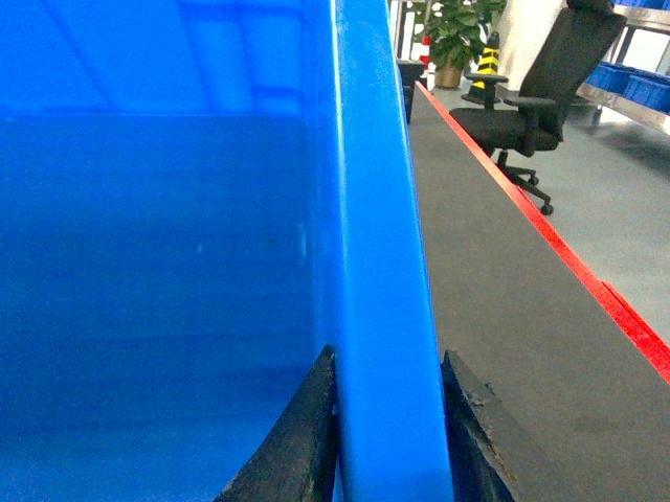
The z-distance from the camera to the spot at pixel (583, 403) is 40.4cm.
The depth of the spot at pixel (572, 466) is 35.0cm.
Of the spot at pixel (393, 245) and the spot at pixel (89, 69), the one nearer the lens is the spot at pixel (393, 245).
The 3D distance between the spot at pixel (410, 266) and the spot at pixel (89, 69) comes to 24.9cm.
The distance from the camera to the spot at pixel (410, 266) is 7.9cm.
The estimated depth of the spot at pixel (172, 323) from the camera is 23.1cm.
